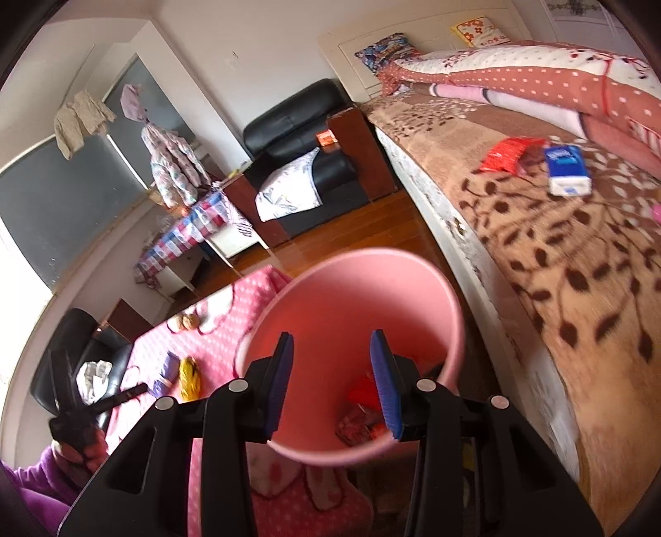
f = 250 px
Quick check: how far is the bin at pixel (355, 298) from pixel (320, 318)? [cm]
Write absent for anything that's not in the picture.
5.3 cm

How far away from the viewer does the bed at pixel (537, 231) sit? [cm]
Write absent for anything that's not in the picture.
19.6 cm

depth of pixel (460, 140)
[cm]
40.4 cm

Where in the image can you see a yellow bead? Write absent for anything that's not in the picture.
absent

I wonder if pixel (411, 438) is further away from the camera than pixel (247, 322).
no

how far between the red packet at pixel (508, 153) and pixel (241, 428)
[cm]
Write absent for anything that's not in the picture.
37.3 cm

